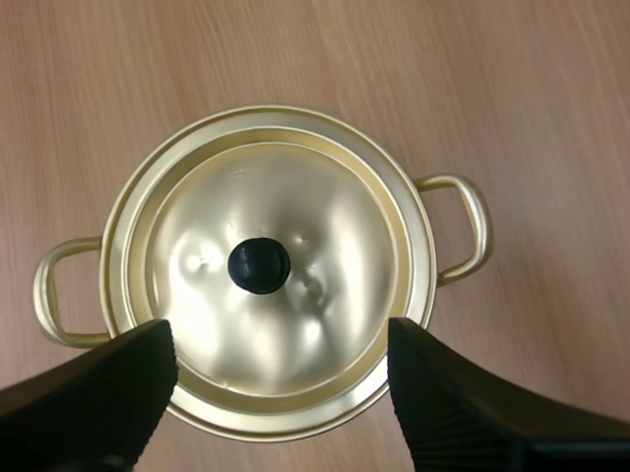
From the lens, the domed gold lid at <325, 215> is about 20.4 cm away.
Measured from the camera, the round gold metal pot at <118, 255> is 20.0 cm away.
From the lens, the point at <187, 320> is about 20.2 cm away.
